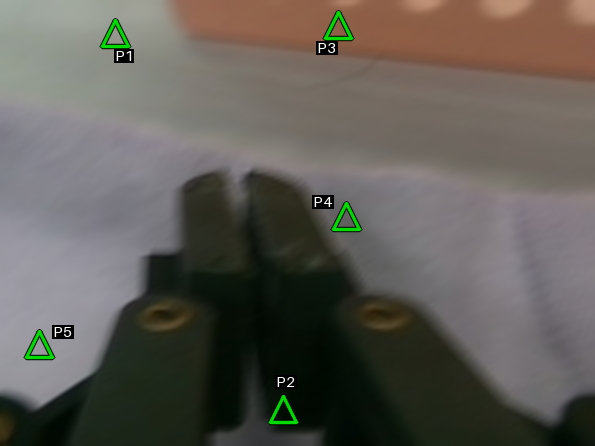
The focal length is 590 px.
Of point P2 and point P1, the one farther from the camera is point P1.
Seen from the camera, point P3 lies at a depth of 132 mm.
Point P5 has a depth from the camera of 92 mm.
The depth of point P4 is 101 mm.
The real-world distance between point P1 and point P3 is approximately 60 mm.
